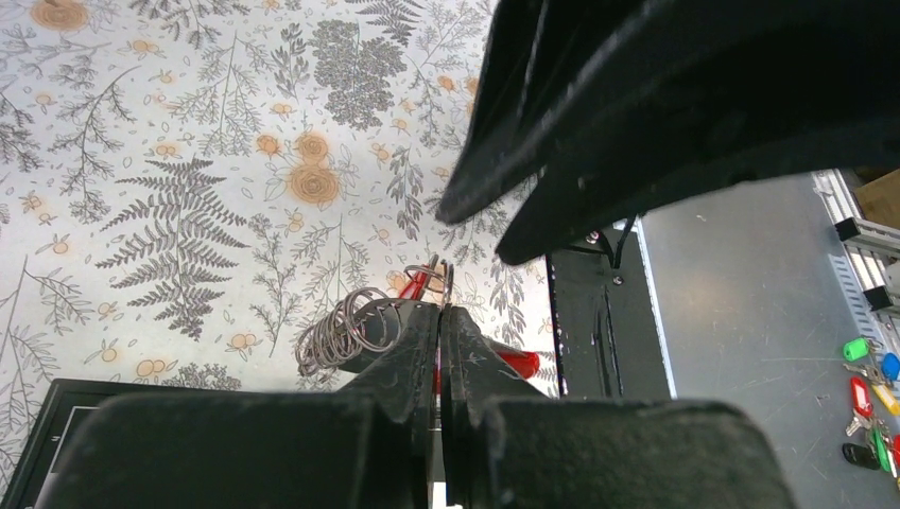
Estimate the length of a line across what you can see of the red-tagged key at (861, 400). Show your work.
Real size ≈ 4.5 cm
Edges: (854, 377), (866, 416)
Apparent size = √((866 − 854)² + (416 − 377)²) = 41 px
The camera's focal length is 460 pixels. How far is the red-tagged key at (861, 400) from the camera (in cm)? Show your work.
Distance from the camera = focal length × real size ÷ apparent size = 460 × 4.5 ÷ 41 = 50.5 cm
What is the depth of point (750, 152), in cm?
11.8
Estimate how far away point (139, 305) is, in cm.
32.3
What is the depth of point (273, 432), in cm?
3.2
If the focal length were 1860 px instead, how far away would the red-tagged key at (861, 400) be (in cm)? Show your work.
Distance from the camera = focal length × real size ÷ apparent size = 1860 × 4.5 ÷ 41 = 204.1 cm
